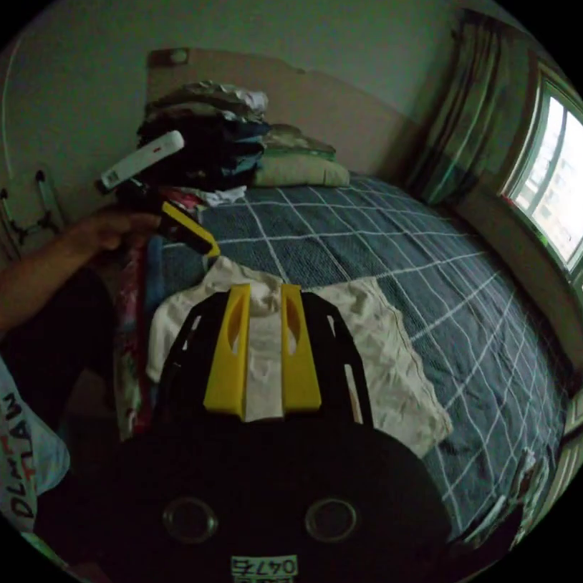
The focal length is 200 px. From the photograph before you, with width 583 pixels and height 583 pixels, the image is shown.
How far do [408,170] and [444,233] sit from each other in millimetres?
772

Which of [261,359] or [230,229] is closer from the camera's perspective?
[261,359]

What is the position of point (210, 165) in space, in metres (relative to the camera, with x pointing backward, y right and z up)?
(-0.495, -0.232, 0.374)

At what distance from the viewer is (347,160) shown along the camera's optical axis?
1.29m

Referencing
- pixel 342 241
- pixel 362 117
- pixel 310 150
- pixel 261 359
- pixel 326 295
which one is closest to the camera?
pixel 261 359

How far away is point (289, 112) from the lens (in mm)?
932

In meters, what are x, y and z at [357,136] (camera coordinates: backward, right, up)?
(-1.159, 0.493, 1.104)

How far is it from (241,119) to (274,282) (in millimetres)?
463

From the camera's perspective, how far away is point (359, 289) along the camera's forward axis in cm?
51.3

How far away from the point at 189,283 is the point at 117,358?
21.9cm

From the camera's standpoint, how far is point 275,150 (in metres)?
0.75

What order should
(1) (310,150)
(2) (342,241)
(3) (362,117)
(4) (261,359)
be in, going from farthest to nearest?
1. (3) (362,117)
2. (1) (310,150)
3. (2) (342,241)
4. (4) (261,359)

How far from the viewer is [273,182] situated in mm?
768

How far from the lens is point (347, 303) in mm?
481

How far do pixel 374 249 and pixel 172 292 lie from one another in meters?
0.64

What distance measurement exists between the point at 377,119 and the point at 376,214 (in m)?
0.92

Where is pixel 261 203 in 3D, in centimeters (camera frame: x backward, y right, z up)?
(-69.3, -10.6, 32.5)

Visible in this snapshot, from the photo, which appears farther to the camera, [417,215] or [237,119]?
[417,215]

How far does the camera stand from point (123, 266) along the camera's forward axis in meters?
0.38

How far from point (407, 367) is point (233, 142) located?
2.430 feet

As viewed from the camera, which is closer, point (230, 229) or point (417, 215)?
point (230, 229)

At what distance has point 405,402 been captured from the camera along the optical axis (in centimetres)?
35.7

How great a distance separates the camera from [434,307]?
0.58m
